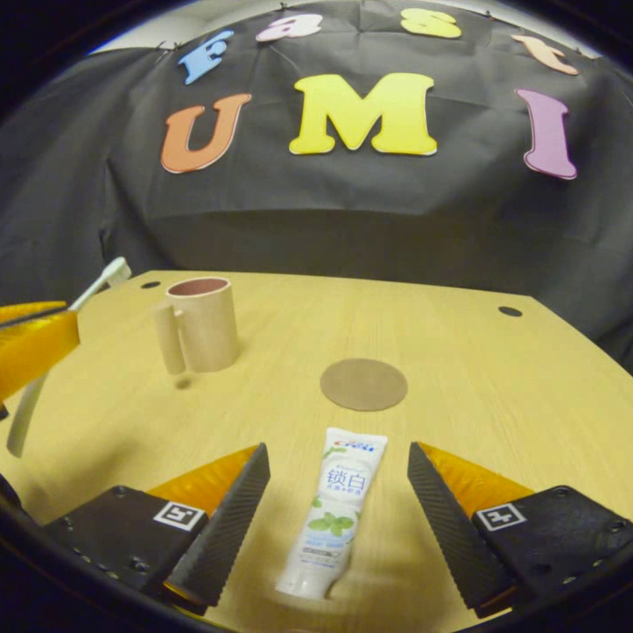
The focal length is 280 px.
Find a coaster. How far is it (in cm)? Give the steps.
Position in the image: (363, 383)
Endpoints: (320, 384), (407, 384)
Apparent span = 407 - 320 = 87 px
True span ≈ 9.2 cm
Distance = focal length · true span / apparent span = 280 · 9.2 / 87 = 29.6 cm
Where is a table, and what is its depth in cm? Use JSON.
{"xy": [534, 394], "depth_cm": 26.7}
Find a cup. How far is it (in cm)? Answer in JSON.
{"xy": [204, 323], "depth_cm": 26.4}
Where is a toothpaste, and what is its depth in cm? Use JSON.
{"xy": [334, 518], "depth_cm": 12.4}
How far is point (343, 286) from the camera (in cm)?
59.5
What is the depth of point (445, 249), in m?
0.586
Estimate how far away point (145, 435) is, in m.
0.186
